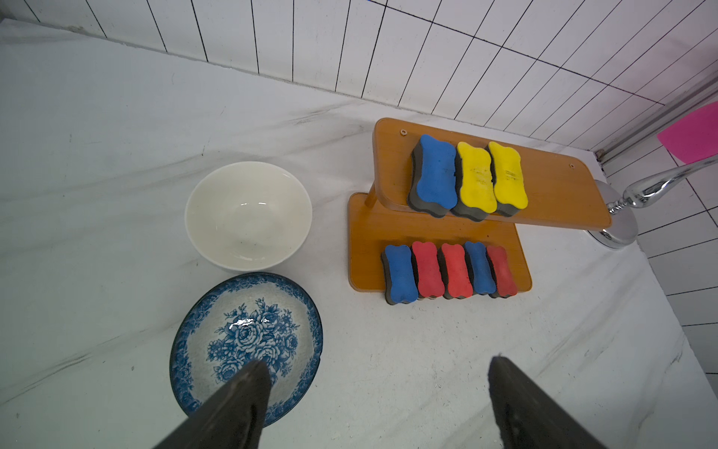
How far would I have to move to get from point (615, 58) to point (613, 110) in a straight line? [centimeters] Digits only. 14.7
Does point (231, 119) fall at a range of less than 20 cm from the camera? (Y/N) N
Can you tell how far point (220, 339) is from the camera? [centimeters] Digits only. 24.2
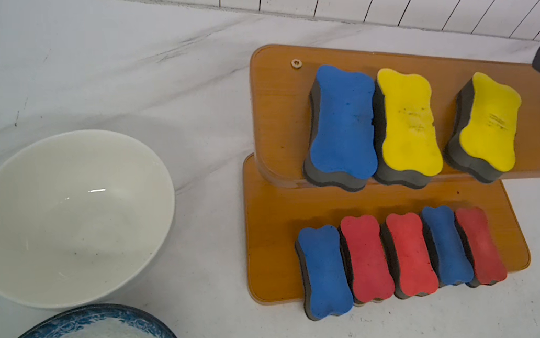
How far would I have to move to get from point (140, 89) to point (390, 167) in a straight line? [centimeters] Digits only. 28.4
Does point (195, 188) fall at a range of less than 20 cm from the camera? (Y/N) N
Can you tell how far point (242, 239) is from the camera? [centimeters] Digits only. 32.0
